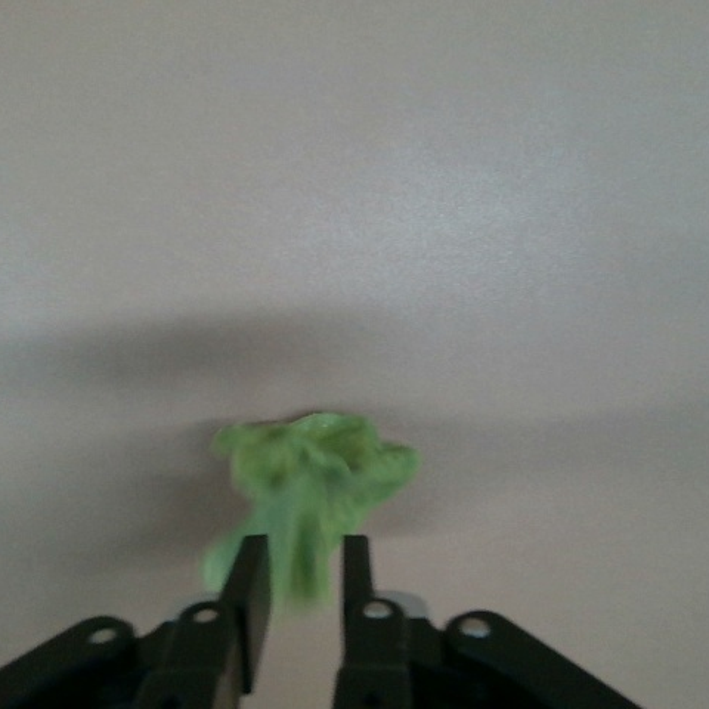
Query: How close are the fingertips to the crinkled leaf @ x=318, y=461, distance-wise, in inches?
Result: Approx. 1.8 inches
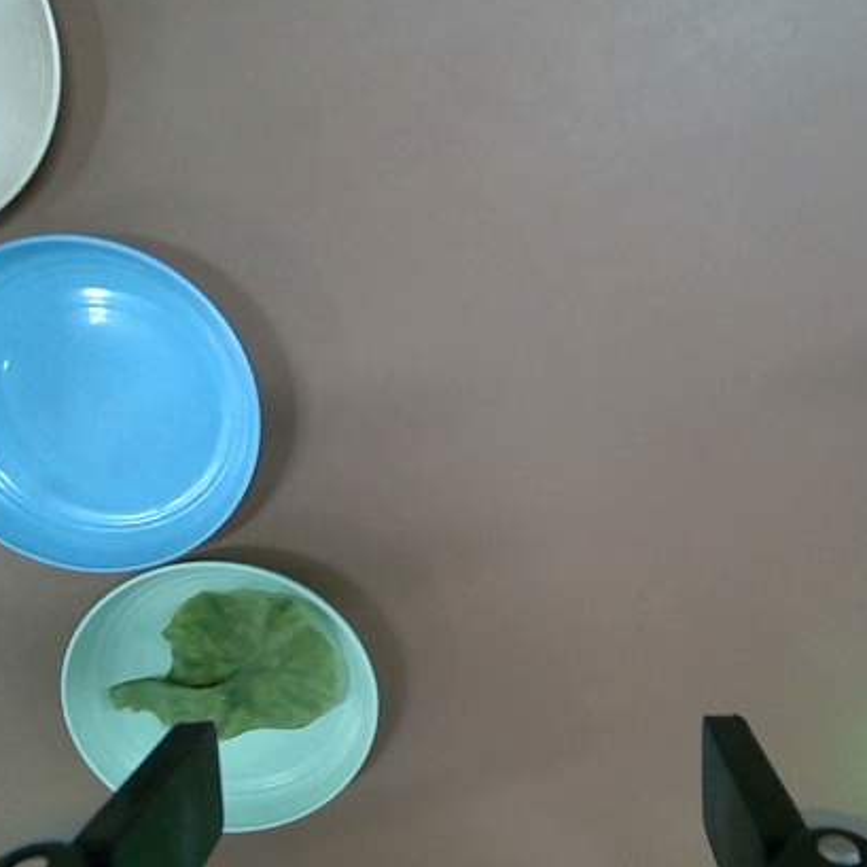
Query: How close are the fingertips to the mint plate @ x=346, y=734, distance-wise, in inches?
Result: Approx. 16.3 inches
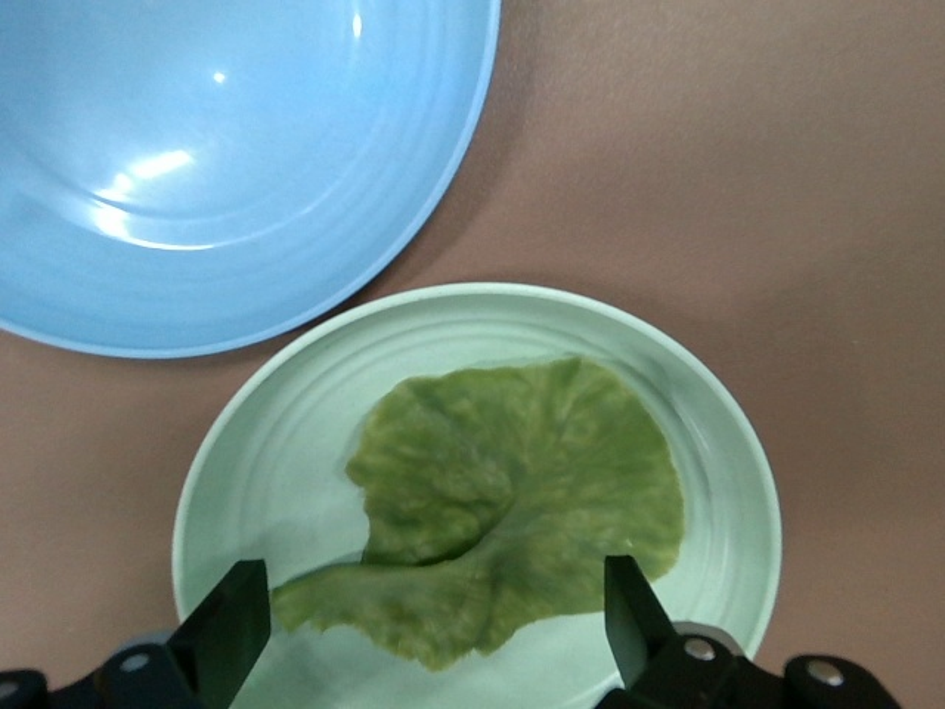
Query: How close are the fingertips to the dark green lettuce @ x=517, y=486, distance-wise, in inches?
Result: Approx. 1.6 inches
